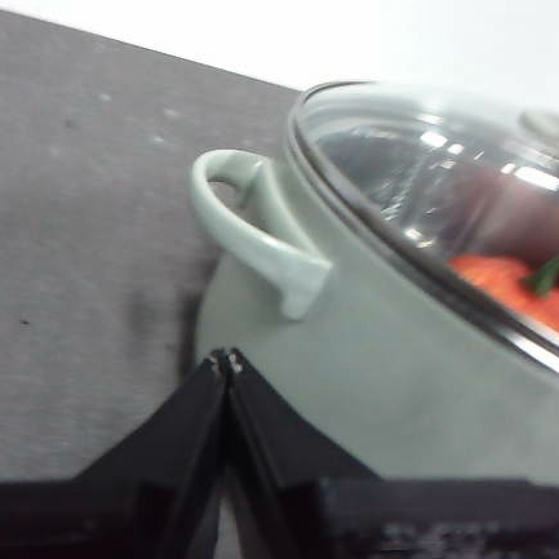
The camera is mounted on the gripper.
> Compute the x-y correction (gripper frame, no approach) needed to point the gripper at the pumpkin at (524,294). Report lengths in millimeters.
right: 148; down: 51
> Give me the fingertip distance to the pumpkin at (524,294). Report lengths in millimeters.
217
